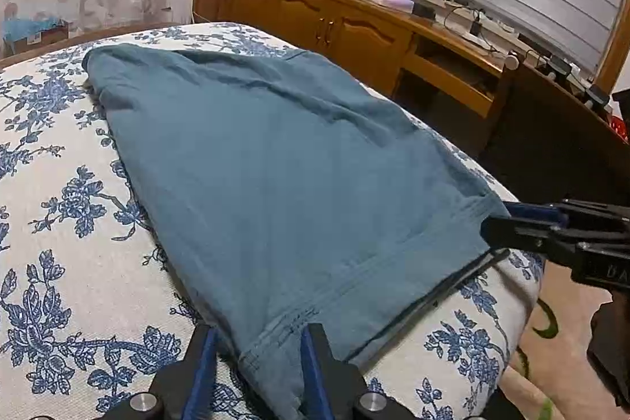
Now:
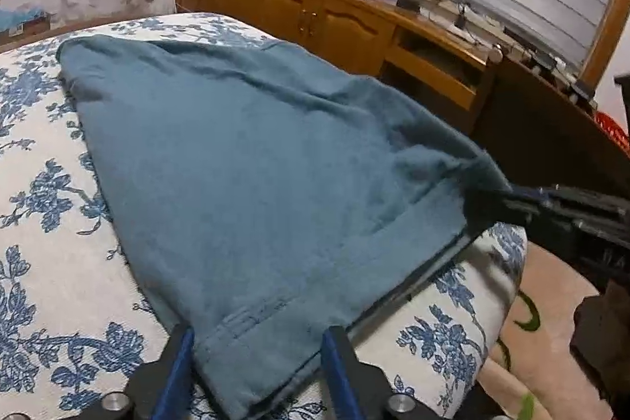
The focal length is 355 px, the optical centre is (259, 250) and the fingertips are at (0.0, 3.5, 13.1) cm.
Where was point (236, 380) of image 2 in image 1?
[286, 386]
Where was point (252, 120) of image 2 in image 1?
[280, 129]
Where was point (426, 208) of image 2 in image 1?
[447, 221]
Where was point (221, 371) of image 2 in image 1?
[271, 378]
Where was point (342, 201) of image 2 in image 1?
[368, 211]
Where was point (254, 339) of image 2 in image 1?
[291, 345]
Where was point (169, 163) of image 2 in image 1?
[201, 172]
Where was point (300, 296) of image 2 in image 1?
[333, 304]
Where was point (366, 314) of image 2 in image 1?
[395, 321]
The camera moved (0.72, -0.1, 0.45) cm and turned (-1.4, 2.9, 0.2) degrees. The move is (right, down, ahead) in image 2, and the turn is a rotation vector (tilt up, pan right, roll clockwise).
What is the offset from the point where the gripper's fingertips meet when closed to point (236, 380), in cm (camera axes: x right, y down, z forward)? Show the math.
Match in image 1: (286, 386)
Lens distortion: too large to triangulate
Depth ≈ 11.5 cm
Right of the camera ≈ -0.8 cm
Down from the camera ≈ 4.4 cm
From the fingertips = (right, down, depth) - fingertips = (-0.8, 4.4, 11.5) - (0.0, 3.5, 13.1) = (-0.8, 0.9, -1.6) cm
Between the fingers? yes
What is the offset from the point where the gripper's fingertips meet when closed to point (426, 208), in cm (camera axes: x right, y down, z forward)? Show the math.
Match in image 1: (447, 221)
Lens distortion: too large to triangulate
Depth ≈ 18.9 cm
Right of the camera ≈ 9.8 cm
Down from the camera ≈ -2.5 cm
From the fingertips = (right, down, depth) - fingertips = (9.8, -2.5, 18.9) - (0.0, 3.5, 13.1) = (9.8, -6.0, 5.8) cm
Between the fingers? no
